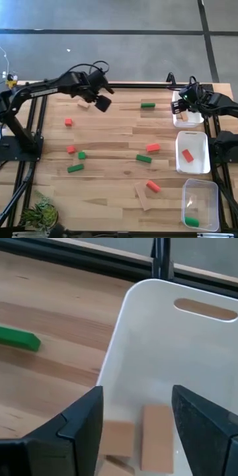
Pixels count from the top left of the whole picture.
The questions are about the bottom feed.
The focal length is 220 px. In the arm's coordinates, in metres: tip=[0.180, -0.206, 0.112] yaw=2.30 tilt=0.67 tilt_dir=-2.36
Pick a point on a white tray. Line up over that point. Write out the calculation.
White tray: pixel (201, 363)
Where the gripper would land: (134, 411)
Gap right in the image ≈ 0.076 m
Gap up in the image ≈ 0.052 m
Image right, in the arm's axes = (cos(yaw), sin(yaw)) = (cos(2.30), sin(2.30)) = (-0.666, 0.746)
Image up, in the arm's axes = (-sin(yaw), cos(yaw)) = (-0.746, -0.666)
Move = gap right × image right + gap up × image up = 0.076 × (-0.666, 0.746) + 0.052 × (-0.746, -0.666) = (-0.089, 0.022) m
Target = tip + move = (0.180, -0.206) + (-0.089, 0.022) = (0.091, -0.184) m
Length of the move = √((-0.089)² + 0.022²) = 0.092 m
Already lined up (within 0.02 m)? 0.092 ≥ 0.02, so no
